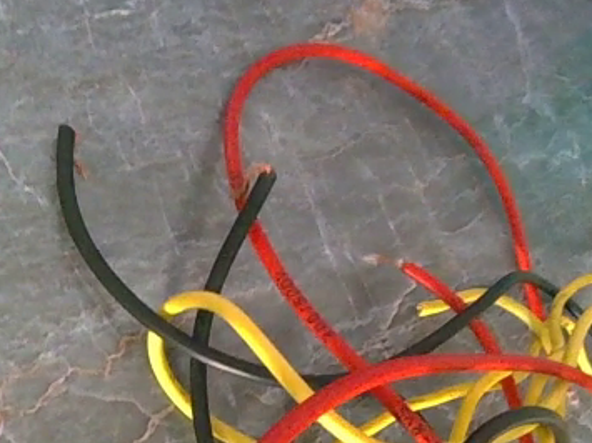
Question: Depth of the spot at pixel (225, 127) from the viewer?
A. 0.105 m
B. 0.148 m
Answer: B. 0.148 m

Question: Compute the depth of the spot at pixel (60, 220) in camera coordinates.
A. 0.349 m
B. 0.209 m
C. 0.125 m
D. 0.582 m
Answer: C. 0.125 m

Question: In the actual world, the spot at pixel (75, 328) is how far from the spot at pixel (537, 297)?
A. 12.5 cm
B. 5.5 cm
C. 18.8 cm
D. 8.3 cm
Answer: A. 12.5 cm

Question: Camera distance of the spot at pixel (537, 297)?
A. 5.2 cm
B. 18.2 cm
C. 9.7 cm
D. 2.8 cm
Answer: B. 18.2 cm

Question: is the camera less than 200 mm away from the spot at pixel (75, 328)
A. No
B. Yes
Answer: B. Yes

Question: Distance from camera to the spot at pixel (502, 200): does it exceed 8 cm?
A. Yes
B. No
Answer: A. Yes

